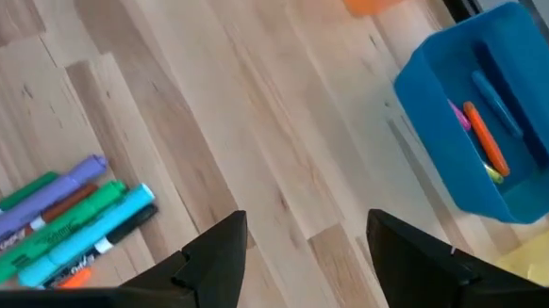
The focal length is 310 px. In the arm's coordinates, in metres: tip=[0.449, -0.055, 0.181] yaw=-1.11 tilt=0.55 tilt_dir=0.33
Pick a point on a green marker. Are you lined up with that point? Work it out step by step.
Green marker: pixel (46, 238)
Spot straight below the gripper: (276, 226)
Offset right in the picture ≈ -0.191 m
Offset up in the picture ≈ -0.012 m
Picture right, in the arm's axes = (cos(yaw), sin(yaw)) = (cos(-1.11), sin(-1.11)) = (0.445, -0.896)
Picture up, in the arm's axes = (-sin(yaw), cos(yaw)) = (0.896, 0.445)
Move = offset right * picture right + offset up * picture up = -0.191 * (0.445, -0.896) + (-0.012) * (0.896, 0.445) = (-0.096, 0.166) m
Goal = tip + move = (0.449, -0.055) + (-0.096, 0.166) = (0.353, 0.111) m
Distance to move = sqrt((-0.096)^2 + 0.166^2) = 0.192 m
Lined up (within 0.02 m)? 0.192 >= 0.02, so no
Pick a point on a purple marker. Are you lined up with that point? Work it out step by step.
Purple marker: pixel (7, 224)
Spot straight below the gripper: (276, 226)
Offset right in the picture ≈ -0.224 m
Offset up in the picture ≈ -0.001 m
Picture right, in the arm's axes = (cos(yaw), sin(yaw)) = (cos(-1.11), sin(-1.11)) = (0.445, -0.896)
Picture up, in the arm's axes = (-sin(yaw), cos(yaw)) = (0.896, 0.445)
Move = offset right * picture right + offset up * picture up = -0.224 * (0.445, -0.896) + (-0.001) * (0.896, 0.445) = (-0.101, 0.200) m
Goal = tip + move = (0.449, -0.055) + (-0.101, 0.200) = (0.348, 0.145) m
Distance to move = sqrt((-0.101)^2 + 0.200^2) = 0.224 m
Lined up (within 0.02 m)? 0.224 >= 0.02, so no
